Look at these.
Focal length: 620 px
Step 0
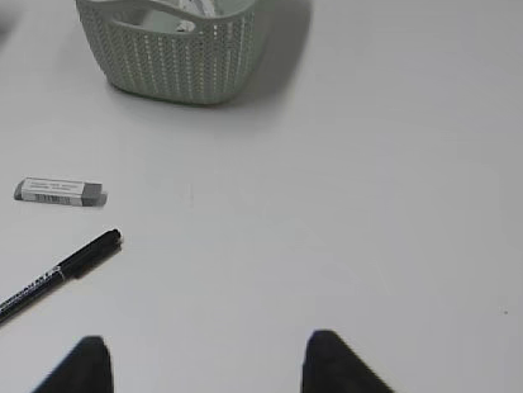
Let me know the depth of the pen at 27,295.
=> Around 0.391 m
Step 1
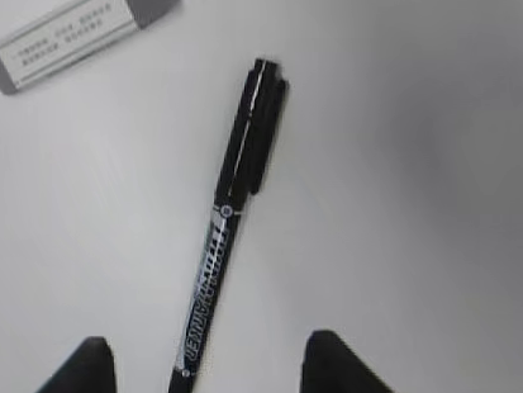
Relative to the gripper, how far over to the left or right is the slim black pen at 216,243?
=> 0.004 m right
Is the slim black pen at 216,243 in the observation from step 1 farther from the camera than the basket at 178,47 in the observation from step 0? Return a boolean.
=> False
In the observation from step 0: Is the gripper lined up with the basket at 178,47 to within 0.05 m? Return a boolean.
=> True
